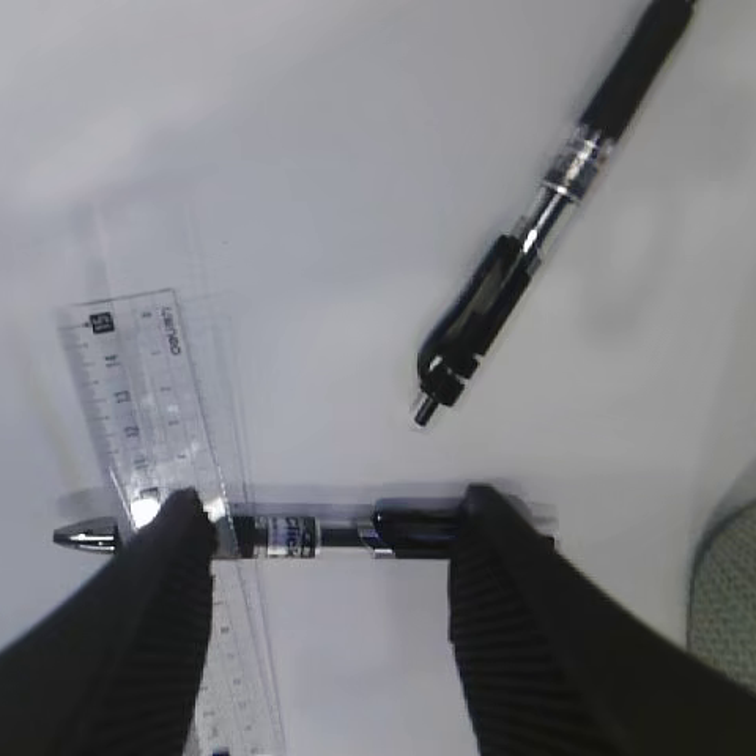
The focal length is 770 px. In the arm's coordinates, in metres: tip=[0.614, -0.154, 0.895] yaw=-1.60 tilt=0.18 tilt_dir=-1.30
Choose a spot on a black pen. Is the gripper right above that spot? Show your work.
Black pen: at (460, 339)
Where the gripper would land: (258, 312)
Gap right in the image: about 0.055 m
Gap up in the image: about -0.008 m
Image right, in the arm's axes = (cos(yaw), sin(yaw)) = (cos(-1.60), sin(-1.60)) = (-0.029, -1.000)
Image up, in the arm's axes = (-sin(yaw), cos(yaw)) = (1.000, -0.029)
Move = gap right * image right + gap up * image up = 0.055 * (-0.029, -1.000) + (-0.008) * (1.000, -0.029) = (-0.010, -0.055) m
New position = tip + move = (0.614, -0.154) + (-0.010, -0.055) = (0.604, -0.209) m
Distance to move = sqrt((-0.010)^2 + (-0.055)^2) = 0.056 m
Lined up (within 0.02 m)? 0.056 >= 0.02, so no
